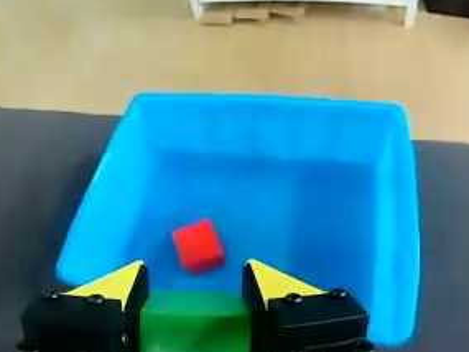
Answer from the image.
- Flicking between left and right images of a stereo camera here, which would appear to jump more: the green cube at (195, 333) or the small red cube at (198, 244)?
- the green cube
- At a constant speed, which of the small red cube at (198, 244) or the green cube at (195, 333) would the camera reach sooner if heading straight for it?
- the green cube
